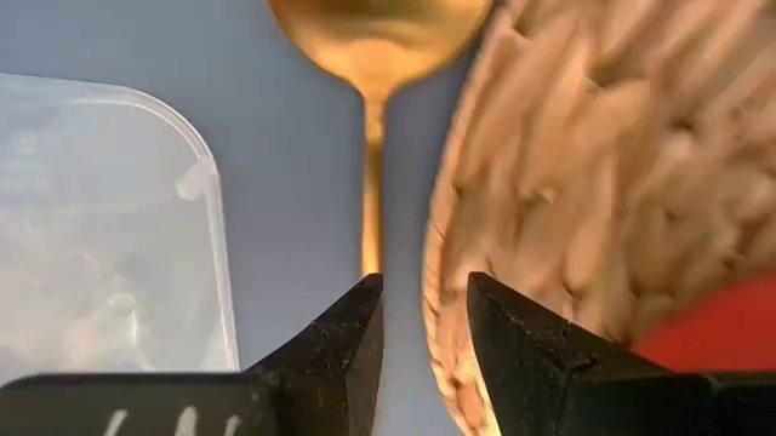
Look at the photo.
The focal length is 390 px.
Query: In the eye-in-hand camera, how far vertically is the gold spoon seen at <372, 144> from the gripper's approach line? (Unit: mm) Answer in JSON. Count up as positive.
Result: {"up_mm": 38}
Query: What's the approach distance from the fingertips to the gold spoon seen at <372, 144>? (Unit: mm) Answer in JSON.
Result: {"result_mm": 14}
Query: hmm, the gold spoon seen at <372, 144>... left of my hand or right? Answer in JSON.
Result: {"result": "left"}
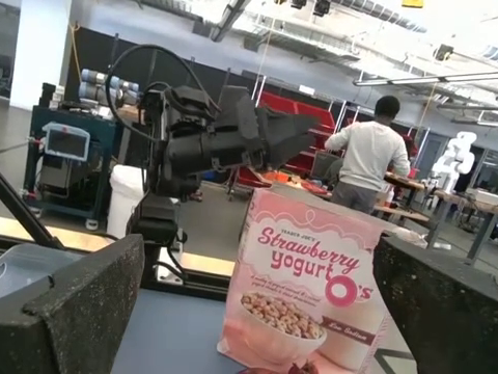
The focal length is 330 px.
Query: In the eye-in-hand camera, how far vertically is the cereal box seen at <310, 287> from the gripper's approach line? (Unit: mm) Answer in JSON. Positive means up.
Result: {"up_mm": -214}
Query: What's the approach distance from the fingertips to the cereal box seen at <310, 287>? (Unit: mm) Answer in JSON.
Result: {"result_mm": 262}
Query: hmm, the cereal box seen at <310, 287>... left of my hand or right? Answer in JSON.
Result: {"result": "right"}
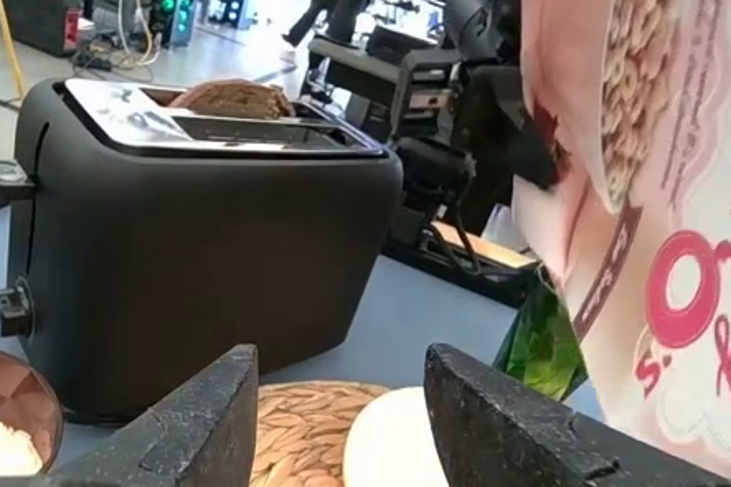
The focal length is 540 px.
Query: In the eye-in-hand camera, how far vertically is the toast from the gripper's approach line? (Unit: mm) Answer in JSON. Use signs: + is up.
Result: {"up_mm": 47}
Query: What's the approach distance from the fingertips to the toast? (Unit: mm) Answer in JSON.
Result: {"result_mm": 272}
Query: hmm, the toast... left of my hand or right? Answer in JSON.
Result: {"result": "left"}
